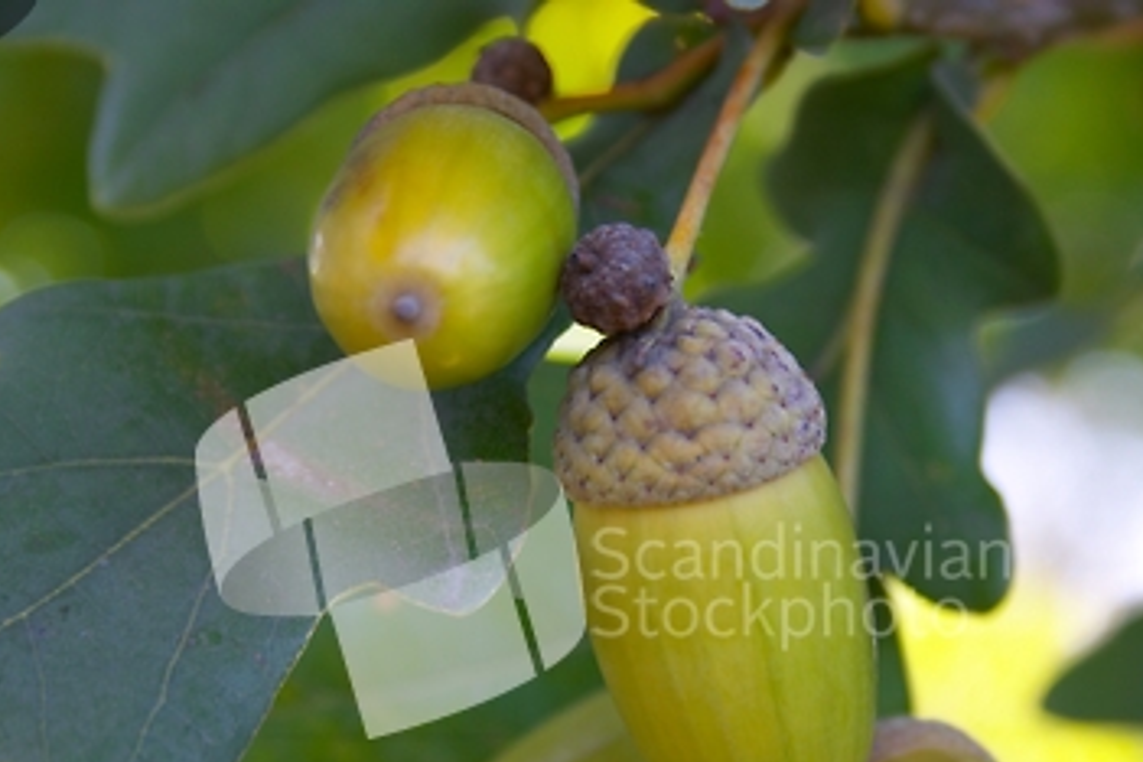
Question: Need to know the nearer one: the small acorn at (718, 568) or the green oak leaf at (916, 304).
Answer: small acorn

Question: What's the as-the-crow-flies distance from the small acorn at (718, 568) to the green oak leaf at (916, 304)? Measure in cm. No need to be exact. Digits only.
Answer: 6

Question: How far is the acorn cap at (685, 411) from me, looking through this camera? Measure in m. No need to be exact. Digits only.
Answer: 0.14

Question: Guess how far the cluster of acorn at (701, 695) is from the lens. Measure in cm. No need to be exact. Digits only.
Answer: 14

